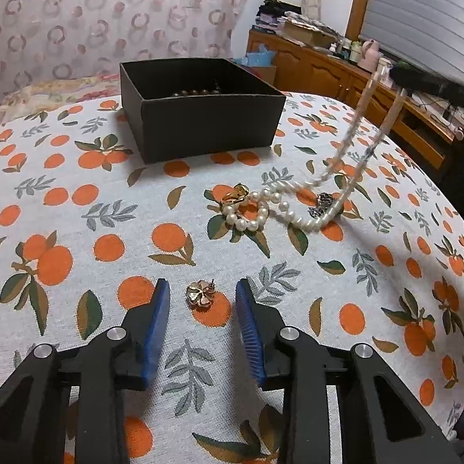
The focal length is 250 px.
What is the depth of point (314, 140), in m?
0.265
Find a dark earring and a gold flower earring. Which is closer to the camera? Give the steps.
Dark earring: at (322, 204), depth ~ 19.2 cm
Gold flower earring: at (201, 293), depth ~ 13.2 cm
Comparison: 13.2 < 19.2
Closer to the camera: gold flower earring
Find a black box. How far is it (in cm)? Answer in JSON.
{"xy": [200, 110], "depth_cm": 17.6}
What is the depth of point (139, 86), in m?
0.248
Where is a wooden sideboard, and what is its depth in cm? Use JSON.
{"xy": [347, 81], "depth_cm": 115.0}
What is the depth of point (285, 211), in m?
0.181
